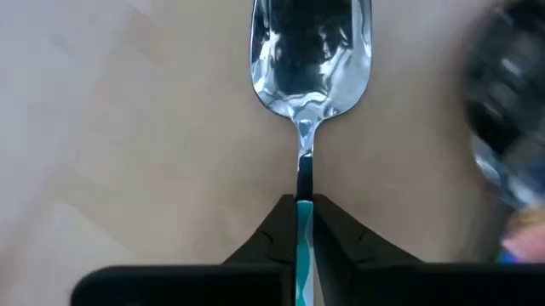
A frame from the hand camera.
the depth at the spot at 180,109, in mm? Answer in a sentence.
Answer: The spot at 180,109 has a depth from the camera of 114 millimeters.
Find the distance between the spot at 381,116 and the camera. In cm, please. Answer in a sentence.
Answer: The spot at 381,116 sits 10.5 centimeters from the camera.
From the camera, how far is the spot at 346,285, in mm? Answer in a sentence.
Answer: The spot at 346,285 is at a depth of 63 millimeters.
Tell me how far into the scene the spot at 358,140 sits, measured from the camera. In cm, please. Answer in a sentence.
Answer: The spot at 358,140 is at a depth of 10.7 centimeters.
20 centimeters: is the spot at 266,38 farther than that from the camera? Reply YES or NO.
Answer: NO
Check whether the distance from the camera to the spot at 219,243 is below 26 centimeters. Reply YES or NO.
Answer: YES
